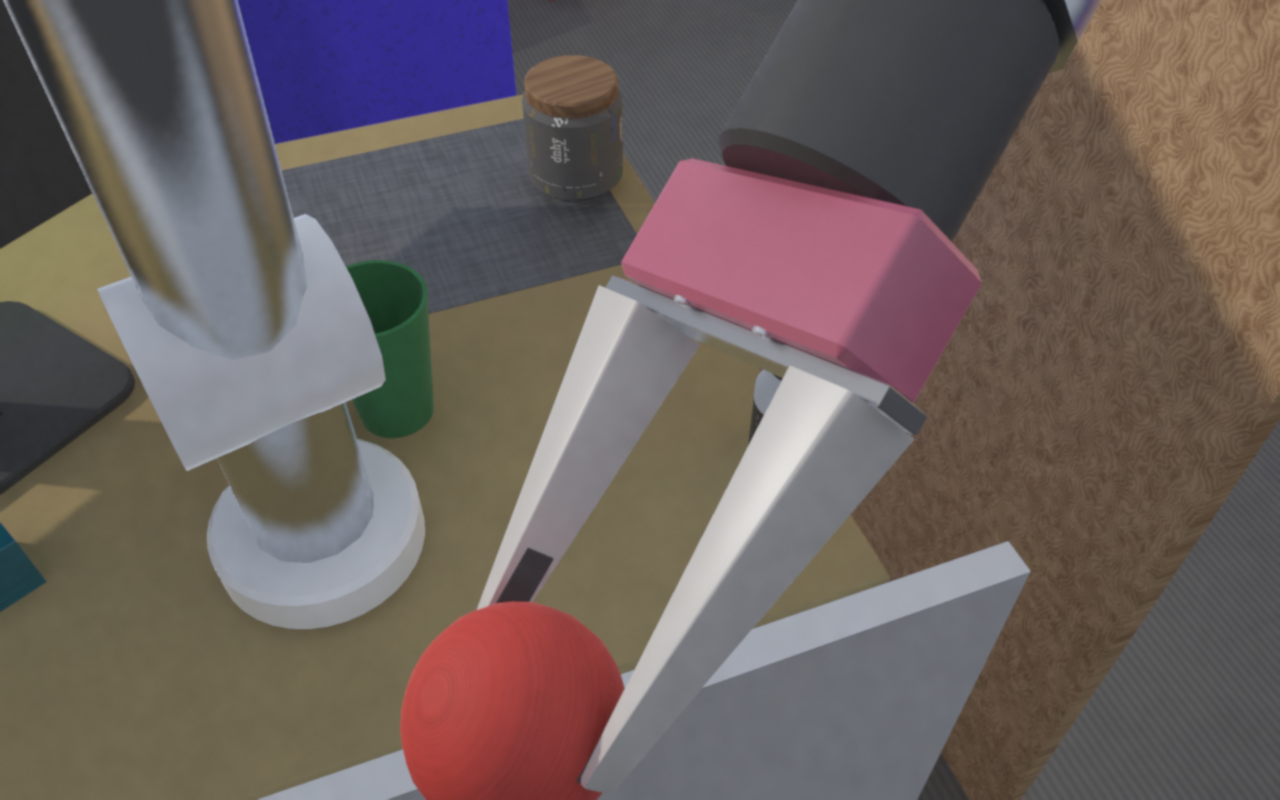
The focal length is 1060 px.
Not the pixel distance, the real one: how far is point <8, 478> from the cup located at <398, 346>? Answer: 29.1 cm
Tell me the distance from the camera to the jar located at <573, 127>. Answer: 88.3 cm
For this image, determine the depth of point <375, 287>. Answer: 73.3 cm
